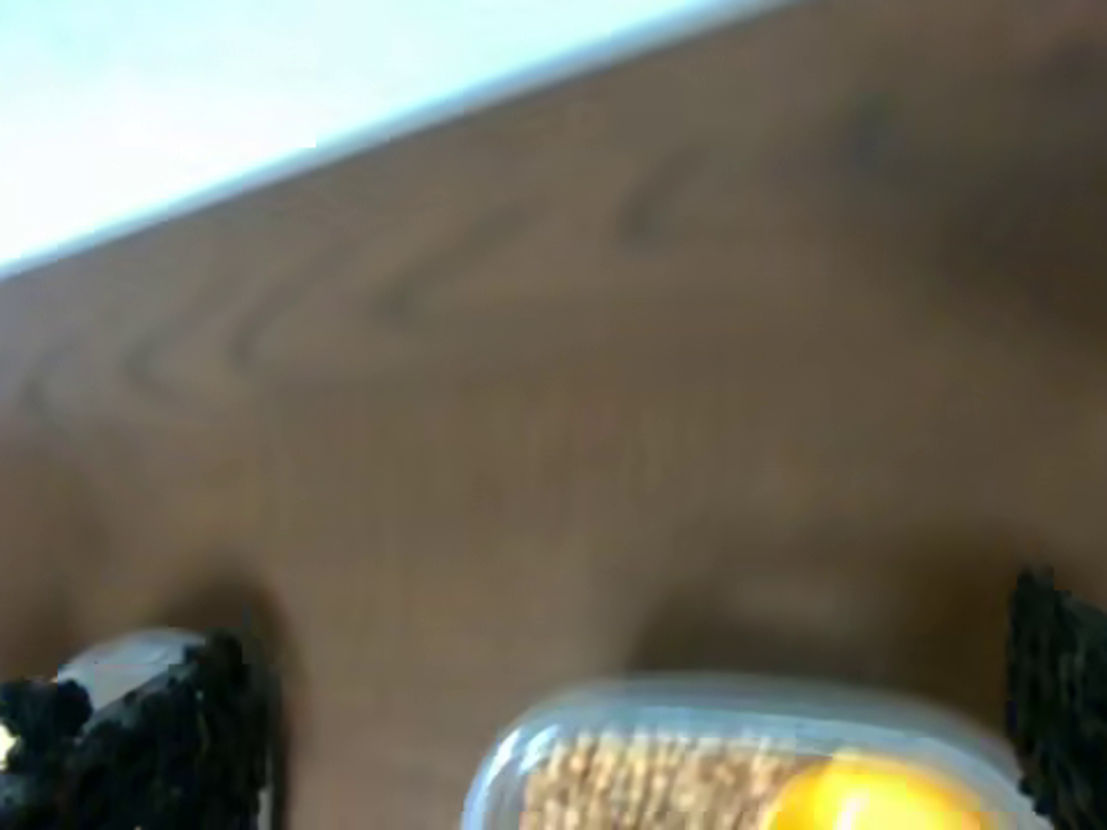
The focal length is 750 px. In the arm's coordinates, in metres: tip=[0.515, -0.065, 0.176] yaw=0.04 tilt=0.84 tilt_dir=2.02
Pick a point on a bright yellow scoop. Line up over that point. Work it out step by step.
Bright yellow scoop: at (859, 794)
Spot straight below the gripper: (822, 671)
Gap right in the image ~ 0.015 m
Gap up in the image ~ -0.028 m
Image right, in the arm's axes = (cos(yaw), sin(yaw)) = (cos(0.04), sin(0.04)) = (0.999, 0.040)
Image up, in the arm's axes = (-sin(yaw), cos(yaw)) = (-0.040, 0.999)
Move = gap right * image right + gap up * image up = 0.015 * (0.999, 0.040) + (-0.028) * (-0.040, 0.999) = (0.016, -0.027) m
Goal = tip + move = (0.515, -0.065) + (0.016, -0.027) = (0.531, -0.092) m
Distance to move = sqrt(0.016**2 + (-0.027)**2) = 0.031 m
Lined up before moving (within 0.02 m)? 0.031 >= 0.02, so no
